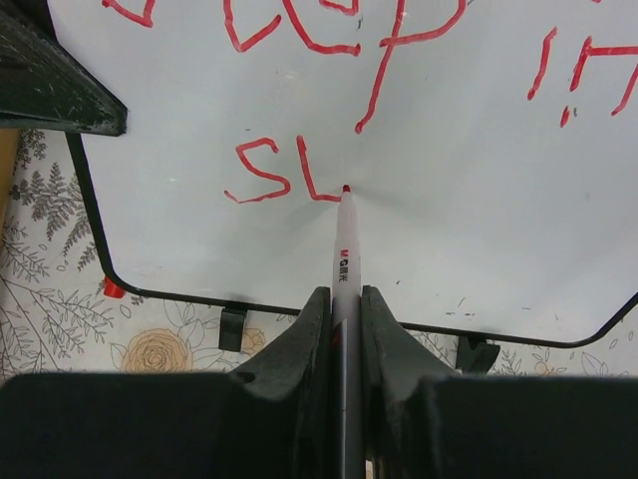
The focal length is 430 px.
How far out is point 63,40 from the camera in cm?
15.9

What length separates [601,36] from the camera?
0.144m

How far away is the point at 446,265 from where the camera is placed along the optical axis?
0.226 m

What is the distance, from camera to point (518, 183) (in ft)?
0.613

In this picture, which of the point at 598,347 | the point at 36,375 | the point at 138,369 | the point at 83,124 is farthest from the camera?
the point at 598,347

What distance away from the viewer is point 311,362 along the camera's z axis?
0.084 m

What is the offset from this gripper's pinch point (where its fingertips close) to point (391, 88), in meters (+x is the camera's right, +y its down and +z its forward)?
(0.018, -0.077, 0.014)

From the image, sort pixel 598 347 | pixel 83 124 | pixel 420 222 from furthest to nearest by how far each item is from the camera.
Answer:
pixel 598 347
pixel 420 222
pixel 83 124

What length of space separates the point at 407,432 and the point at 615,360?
1.058 ft

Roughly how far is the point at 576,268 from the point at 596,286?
0.021m

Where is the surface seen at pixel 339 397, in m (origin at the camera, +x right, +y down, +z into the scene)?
(0.005, 0.036, 0.098)

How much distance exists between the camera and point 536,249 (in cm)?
21.4

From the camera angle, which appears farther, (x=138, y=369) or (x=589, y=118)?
(x=138, y=369)

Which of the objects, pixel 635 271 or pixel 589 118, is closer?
pixel 589 118

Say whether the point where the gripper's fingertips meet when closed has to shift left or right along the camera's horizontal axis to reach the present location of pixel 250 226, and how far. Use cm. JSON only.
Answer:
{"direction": "left", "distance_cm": 4.3}

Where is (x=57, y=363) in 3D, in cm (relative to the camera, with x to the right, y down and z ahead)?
(-15.6, 7.4, 26.6)

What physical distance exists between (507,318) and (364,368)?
18.3 cm

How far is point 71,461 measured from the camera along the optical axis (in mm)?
31

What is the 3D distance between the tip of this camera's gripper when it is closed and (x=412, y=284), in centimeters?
9.9

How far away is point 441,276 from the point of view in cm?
23.1

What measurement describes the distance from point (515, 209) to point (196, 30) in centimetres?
15.4

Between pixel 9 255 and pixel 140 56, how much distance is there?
180 mm

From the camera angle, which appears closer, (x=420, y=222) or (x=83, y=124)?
(x=83, y=124)

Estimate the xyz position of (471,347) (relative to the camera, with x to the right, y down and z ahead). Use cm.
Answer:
(9.6, 6.8, 26.3)

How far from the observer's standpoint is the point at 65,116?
6.72 inches

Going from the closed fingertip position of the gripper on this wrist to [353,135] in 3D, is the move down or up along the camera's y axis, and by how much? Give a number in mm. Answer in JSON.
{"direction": "up", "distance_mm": 63}

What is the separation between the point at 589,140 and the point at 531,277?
85mm
